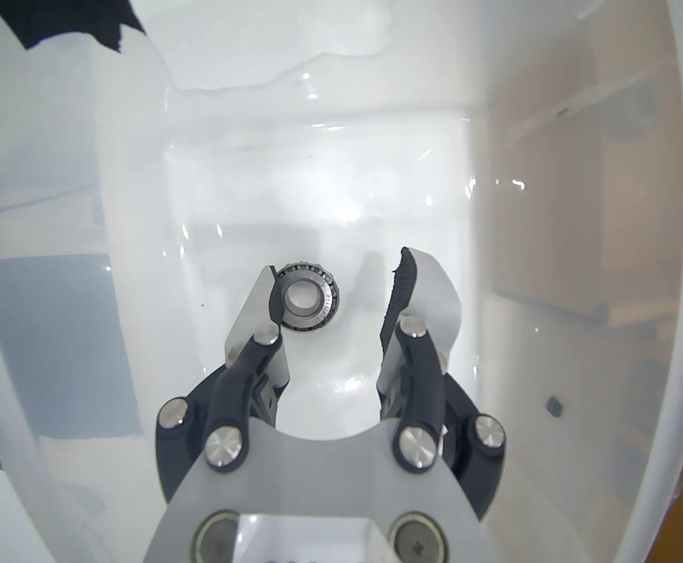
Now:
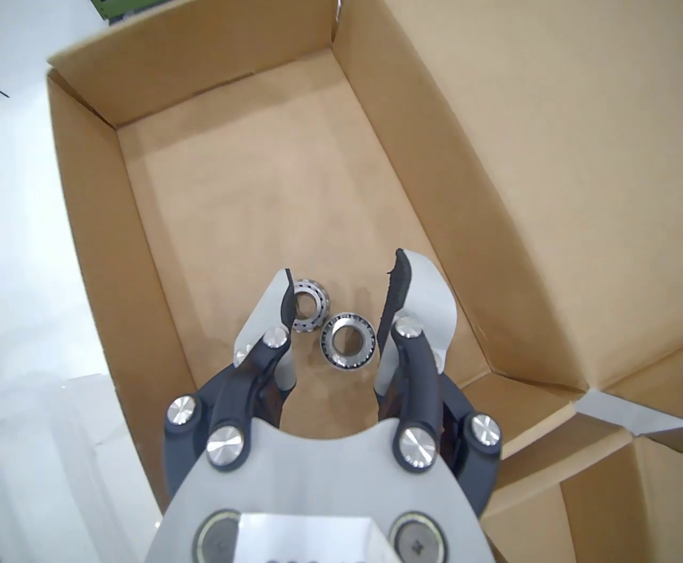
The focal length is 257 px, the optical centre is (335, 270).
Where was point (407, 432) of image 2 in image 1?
on the gripper
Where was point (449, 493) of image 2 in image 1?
on the gripper
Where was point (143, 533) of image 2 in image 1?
[367, 307]
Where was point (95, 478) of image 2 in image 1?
[325, 228]
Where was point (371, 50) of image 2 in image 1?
out of view
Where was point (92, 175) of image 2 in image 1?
out of view
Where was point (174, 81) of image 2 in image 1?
out of view
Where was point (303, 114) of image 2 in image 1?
out of view
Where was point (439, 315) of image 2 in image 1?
moved
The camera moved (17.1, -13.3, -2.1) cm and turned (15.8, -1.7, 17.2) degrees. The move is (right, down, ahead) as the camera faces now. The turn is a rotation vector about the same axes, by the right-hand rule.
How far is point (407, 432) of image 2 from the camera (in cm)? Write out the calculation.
Same point in image 1: it moves with the camera, so can't triangulate
Depth ≈ 5.7 cm
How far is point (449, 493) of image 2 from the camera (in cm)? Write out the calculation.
Same point in image 1: it moves with the camera, so can't triangulate
Depth ≈ 4.9 cm
